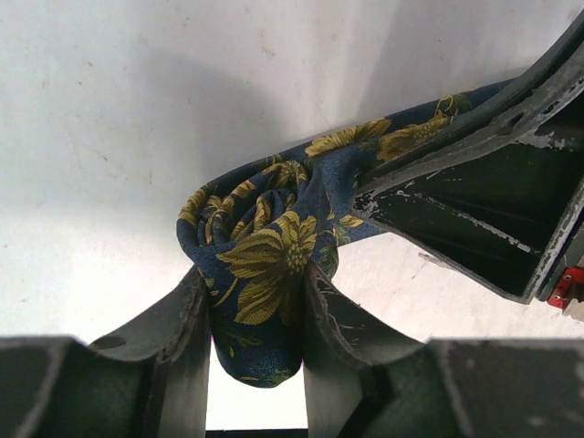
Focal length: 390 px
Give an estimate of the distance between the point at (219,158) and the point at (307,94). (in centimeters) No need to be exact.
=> Somewhere around 5 centimetres.
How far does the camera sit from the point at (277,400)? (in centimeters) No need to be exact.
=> The camera is 23 centimetres from the point at (277,400).
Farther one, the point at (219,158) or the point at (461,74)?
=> The point at (461,74), by depth.
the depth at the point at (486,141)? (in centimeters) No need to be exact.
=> Roughly 13 centimetres.
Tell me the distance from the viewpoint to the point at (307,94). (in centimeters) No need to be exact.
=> Roughly 18 centimetres.
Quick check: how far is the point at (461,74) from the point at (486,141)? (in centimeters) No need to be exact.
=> Best guess: 9 centimetres.
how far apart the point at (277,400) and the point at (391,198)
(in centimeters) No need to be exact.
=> Straight line: 14 centimetres.
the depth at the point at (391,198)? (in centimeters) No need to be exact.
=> 17 centimetres or so.
